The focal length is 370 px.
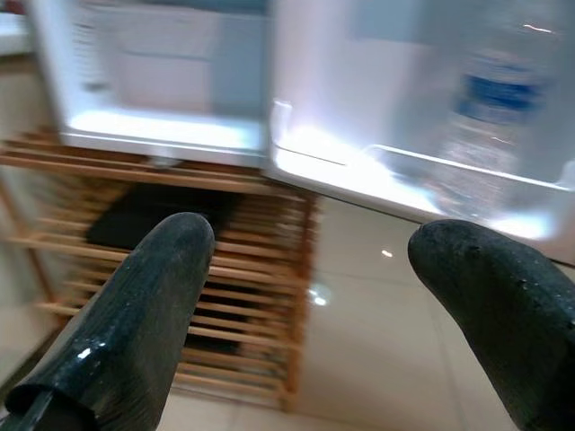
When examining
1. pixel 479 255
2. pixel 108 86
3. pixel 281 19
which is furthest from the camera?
pixel 108 86

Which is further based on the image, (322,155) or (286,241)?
(286,241)

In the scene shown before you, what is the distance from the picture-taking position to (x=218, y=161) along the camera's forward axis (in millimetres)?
583

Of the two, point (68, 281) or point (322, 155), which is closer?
point (322, 155)

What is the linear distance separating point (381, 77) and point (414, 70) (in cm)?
3.8

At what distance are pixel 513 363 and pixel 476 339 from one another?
0.039 ft

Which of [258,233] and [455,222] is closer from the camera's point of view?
[455,222]

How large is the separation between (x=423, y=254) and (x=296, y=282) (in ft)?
1.977

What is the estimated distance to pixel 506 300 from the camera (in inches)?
2.73

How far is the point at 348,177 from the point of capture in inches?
16.69

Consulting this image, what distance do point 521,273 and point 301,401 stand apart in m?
0.918

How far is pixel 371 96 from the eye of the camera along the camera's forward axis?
1.343ft

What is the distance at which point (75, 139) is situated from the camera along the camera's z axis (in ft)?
2.023

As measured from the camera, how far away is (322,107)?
1.437 feet

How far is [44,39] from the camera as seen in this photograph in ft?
1.830

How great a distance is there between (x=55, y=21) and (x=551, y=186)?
703mm

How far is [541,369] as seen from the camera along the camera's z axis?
6.3cm

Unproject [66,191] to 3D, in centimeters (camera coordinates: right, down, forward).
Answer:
(-51.0, -4.3, 83.6)

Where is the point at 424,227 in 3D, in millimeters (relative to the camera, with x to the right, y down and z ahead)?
(36, 5, 97)

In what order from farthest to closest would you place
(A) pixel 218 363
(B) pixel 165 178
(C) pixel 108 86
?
(A) pixel 218 363, (C) pixel 108 86, (B) pixel 165 178

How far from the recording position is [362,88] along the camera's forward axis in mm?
411

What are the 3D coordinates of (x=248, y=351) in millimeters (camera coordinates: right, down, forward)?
(-95, 341, 877)
